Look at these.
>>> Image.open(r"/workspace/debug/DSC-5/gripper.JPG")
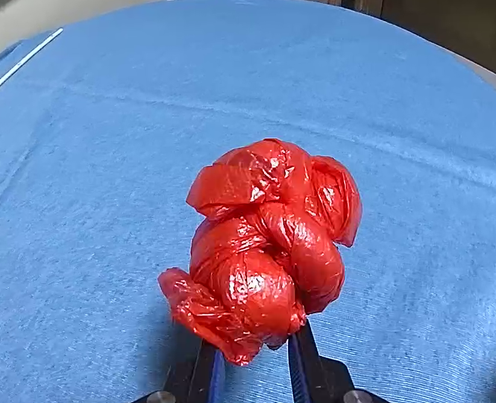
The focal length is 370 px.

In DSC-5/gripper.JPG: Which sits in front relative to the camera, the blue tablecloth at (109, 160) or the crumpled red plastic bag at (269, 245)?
the crumpled red plastic bag
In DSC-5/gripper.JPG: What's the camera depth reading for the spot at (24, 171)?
about 0.305 m
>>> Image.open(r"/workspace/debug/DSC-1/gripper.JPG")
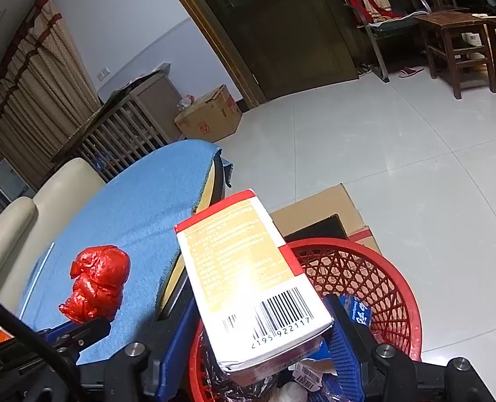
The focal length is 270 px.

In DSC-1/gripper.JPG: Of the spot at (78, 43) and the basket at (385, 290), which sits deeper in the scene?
the spot at (78, 43)
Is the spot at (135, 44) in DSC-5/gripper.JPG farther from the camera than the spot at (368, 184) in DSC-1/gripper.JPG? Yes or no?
no
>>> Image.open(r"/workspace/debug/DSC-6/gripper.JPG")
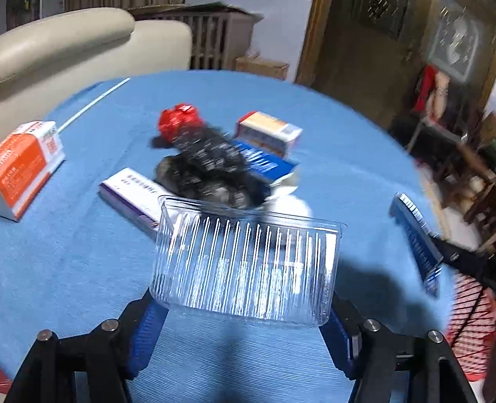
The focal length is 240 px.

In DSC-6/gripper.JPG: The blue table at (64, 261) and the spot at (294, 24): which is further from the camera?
the spot at (294, 24)
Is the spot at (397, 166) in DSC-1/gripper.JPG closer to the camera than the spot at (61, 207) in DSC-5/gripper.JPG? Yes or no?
no
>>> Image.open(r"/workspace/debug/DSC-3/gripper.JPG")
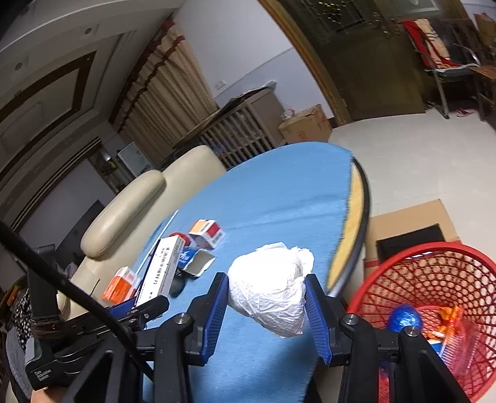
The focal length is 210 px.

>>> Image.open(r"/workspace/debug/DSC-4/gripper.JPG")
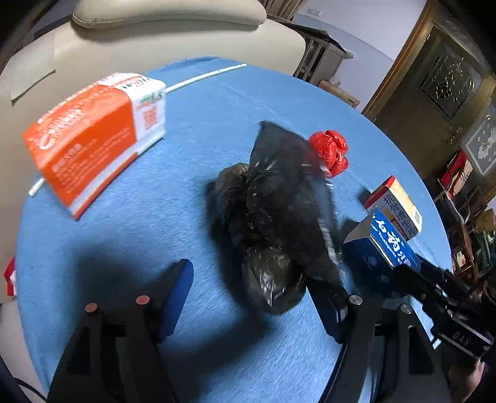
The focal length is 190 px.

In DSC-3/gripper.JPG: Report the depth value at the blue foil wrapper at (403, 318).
about 0.213 m
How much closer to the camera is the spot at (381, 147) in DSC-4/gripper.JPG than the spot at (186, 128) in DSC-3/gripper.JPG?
3.021 m
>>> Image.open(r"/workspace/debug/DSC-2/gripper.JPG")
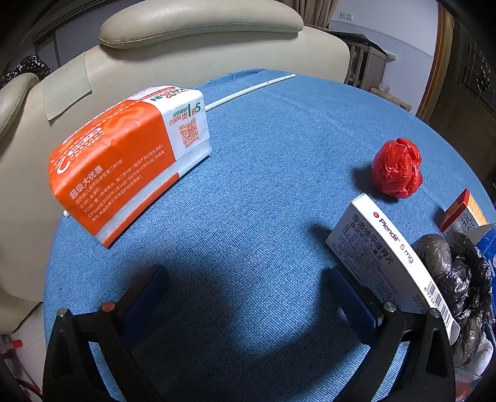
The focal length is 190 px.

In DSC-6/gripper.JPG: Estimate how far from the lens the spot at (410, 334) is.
about 0.172 m
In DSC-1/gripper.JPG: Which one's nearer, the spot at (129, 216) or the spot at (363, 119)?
the spot at (129, 216)
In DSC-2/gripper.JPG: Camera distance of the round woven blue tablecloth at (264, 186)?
about 0.159 m
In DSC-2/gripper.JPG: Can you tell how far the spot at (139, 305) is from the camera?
about 0.068 m
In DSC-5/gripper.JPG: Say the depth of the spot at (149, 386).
about 0.181 m
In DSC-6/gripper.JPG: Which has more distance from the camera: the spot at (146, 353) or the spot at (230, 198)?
the spot at (230, 198)
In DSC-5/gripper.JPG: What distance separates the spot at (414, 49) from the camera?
about 0.489 m
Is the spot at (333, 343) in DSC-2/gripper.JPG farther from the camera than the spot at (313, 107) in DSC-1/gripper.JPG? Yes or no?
no
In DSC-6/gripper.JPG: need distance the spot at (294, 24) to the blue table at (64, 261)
about 2.659 m
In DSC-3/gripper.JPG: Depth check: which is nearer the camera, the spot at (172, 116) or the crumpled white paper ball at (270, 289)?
the crumpled white paper ball at (270, 289)
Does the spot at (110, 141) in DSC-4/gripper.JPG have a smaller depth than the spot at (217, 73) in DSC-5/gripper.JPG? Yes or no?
yes
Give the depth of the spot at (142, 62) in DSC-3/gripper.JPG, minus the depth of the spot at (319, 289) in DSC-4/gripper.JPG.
2.613 m
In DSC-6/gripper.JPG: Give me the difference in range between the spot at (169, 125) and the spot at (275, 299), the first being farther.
about 0.222 m
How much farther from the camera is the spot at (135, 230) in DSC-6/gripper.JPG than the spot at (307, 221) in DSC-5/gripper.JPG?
0.115 m
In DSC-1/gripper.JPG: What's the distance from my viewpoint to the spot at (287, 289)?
about 0.100 m
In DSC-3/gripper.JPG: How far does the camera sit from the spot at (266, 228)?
about 0.406 m
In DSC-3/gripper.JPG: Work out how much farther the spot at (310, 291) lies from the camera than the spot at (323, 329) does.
about 0.026 m
